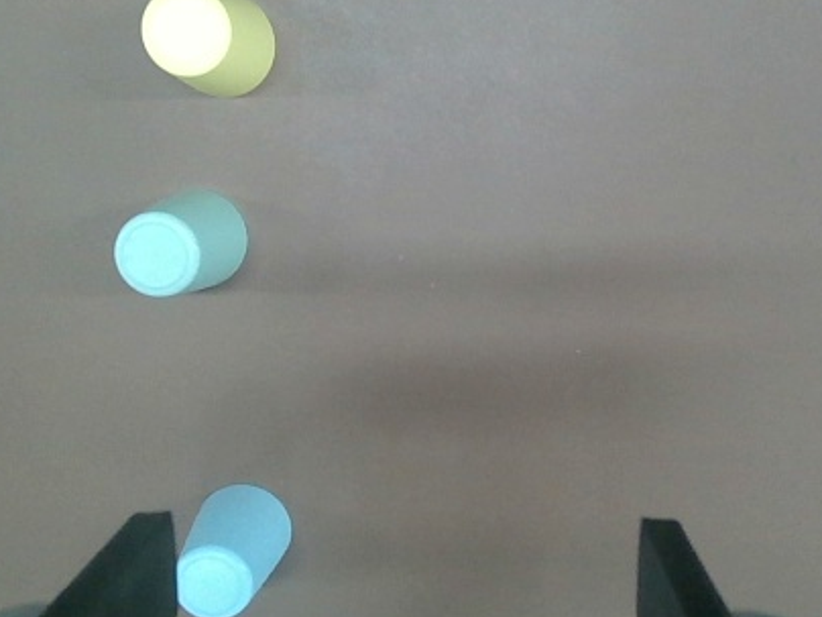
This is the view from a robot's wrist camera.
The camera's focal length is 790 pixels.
Does the mint cup seen at x=188, y=241 fit in 3 centimetres of space side to side? Write 1 for yes and 0 for no.
0
